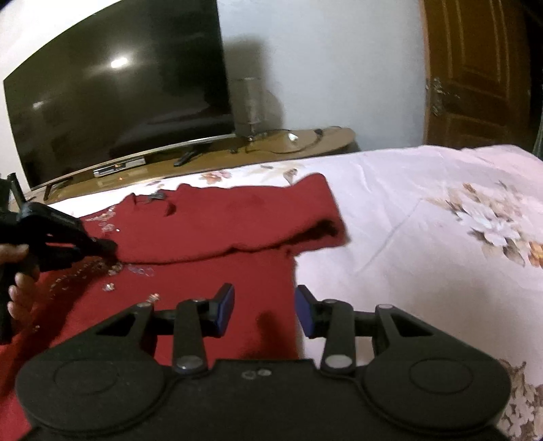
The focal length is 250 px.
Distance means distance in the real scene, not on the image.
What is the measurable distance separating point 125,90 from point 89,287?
2.857 ft

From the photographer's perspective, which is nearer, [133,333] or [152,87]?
[133,333]

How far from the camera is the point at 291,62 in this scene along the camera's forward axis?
3.121ft

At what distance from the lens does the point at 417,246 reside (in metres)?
0.254

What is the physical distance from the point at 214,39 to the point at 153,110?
353 millimetres

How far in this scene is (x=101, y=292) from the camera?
0.238 meters

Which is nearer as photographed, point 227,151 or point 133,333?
point 133,333

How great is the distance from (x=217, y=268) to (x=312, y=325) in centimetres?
17.3

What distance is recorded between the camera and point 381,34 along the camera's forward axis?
2.735 ft

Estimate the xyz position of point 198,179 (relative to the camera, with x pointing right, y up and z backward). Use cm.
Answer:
(-13.2, 10.5, -49.4)

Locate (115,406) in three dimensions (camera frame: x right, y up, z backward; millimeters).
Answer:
(-31, -36, -36)

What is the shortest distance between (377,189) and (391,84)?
992mm

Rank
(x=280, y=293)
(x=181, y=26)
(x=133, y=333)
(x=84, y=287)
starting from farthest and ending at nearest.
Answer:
(x=181, y=26)
(x=84, y=287)
(x=280, y=293)
(x=133, y=333)

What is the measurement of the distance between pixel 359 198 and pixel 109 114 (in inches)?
38.85

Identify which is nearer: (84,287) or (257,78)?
(84,287)

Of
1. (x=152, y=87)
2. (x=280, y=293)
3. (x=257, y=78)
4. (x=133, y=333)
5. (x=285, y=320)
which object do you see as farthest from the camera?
(x=257, y=78)

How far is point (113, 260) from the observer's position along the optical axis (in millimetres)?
286

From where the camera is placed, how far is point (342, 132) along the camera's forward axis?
3.345 feet

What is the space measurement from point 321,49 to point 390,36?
37.2 centimetres

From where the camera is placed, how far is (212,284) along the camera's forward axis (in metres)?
0.239

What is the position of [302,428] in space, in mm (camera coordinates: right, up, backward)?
(7, -37, -37)

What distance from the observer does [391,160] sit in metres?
0.471

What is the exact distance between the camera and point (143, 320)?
0.255 feet
